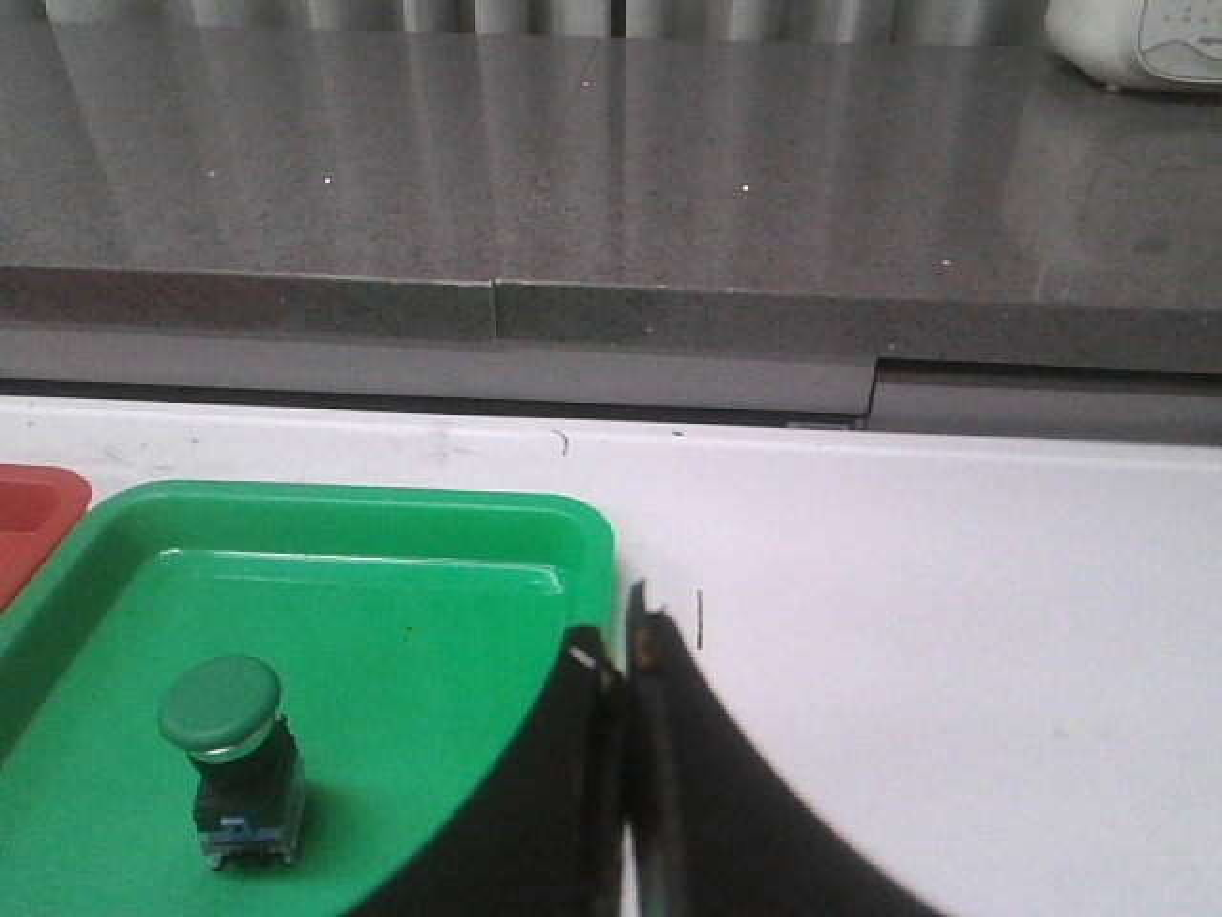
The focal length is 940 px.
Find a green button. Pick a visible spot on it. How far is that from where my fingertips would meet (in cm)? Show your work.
Where the fingertips would meet: at (629, 694), depth ~ 11.7 cm
Green button: at (218, 702), depth ~ 30.9 cm
Forward = object depth - fingertip depth = 30.9 - 11.7 = 19.2 cm
Right of the fingertips ~ -12.9 cm
Down from the fingertips ~ 5.5 cm
Straight-line distance = sqrt(forward**2 + right**2 + down**2) = sqrt(19.2**2 + (-12.9)**2 + 5.5**2) = 23.8 cm
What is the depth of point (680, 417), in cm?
59.7
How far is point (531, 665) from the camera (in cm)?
42.2
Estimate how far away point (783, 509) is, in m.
0.517
